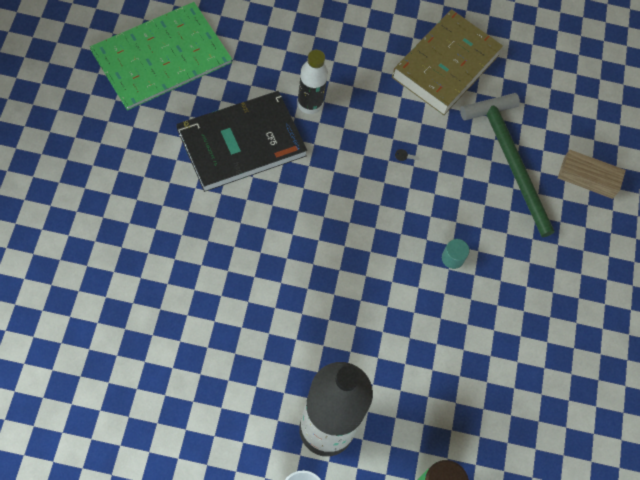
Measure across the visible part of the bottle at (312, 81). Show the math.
Real size ≈ 4.4 cm
Edges: (300, 80), (325, 83)
Size in pixels = sqrt((325 - 300)^2 + (83 - 80)^2) = 25 px
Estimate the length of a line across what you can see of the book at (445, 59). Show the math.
Real size ≈ 13.1 cm
Edges: (423, 39), (472, 84)
Size in pixels = sqrt((472 - 423)^2 + (84 - 39)^2) = 67 px
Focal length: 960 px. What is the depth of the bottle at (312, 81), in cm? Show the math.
Depth = focal length * real size / size in pixels = 960 * 4.4 / 25 = 169.0 cm
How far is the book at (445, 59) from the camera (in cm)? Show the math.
Depth = focal length * real size / size in pixels = 960 * 13.1 / 67 = 187.7 cm
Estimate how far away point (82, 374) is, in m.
1.548
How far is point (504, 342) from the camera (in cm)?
163.2
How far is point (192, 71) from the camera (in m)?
1.782
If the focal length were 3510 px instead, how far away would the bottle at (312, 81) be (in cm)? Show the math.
Depth = focal length * real size / size in pixels = 3510 * 4.4 / 25 = 617.8 cm
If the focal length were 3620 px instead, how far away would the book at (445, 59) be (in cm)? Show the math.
Depth = focal length * real size / size in pixels = 3620 * 13.1 / 67 = 707.8 cm
